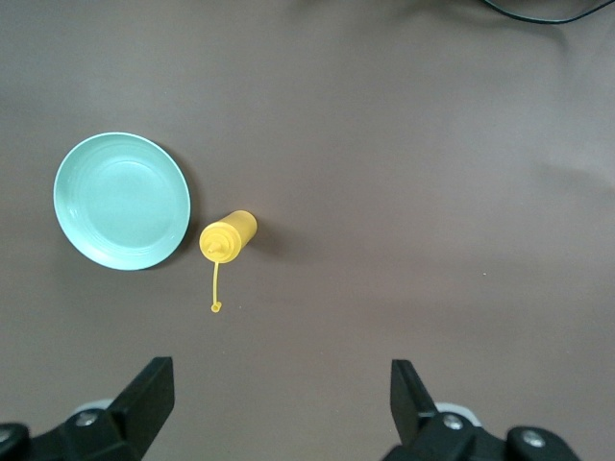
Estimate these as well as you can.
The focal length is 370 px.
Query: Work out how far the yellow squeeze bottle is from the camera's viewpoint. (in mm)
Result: Approximately 404 millimeters.
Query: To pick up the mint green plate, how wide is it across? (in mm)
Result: Approximately 197 millimeters.
